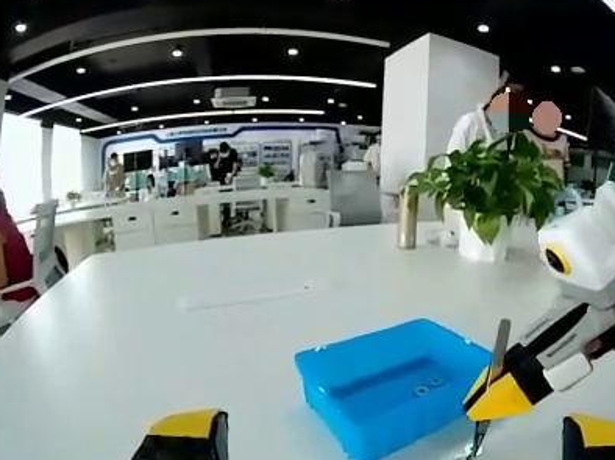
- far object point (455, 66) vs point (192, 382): Point (455, 66)
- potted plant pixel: (494, 187)
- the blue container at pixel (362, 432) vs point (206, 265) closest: The blue container at pixel (362, 432)
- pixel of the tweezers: (481, 432)
